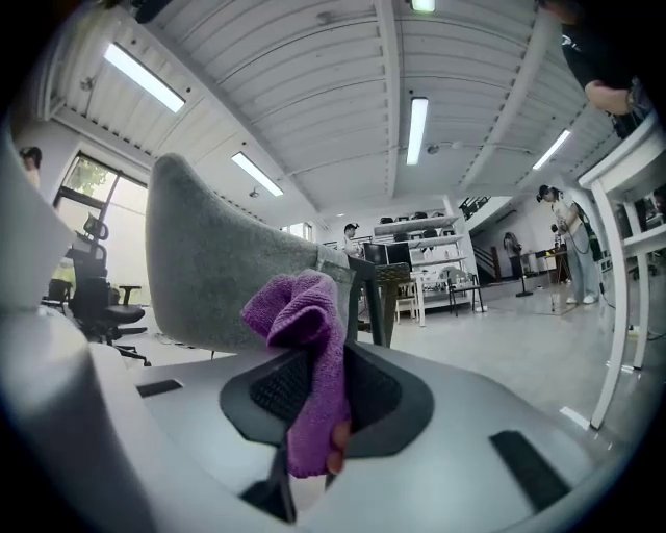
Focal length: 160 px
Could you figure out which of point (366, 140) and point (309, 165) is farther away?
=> Point (309, 165)
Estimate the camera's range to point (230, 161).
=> Around 7.6ft
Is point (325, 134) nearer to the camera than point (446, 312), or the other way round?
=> Point (325, 134)
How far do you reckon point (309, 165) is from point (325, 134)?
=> Around 2.4ft
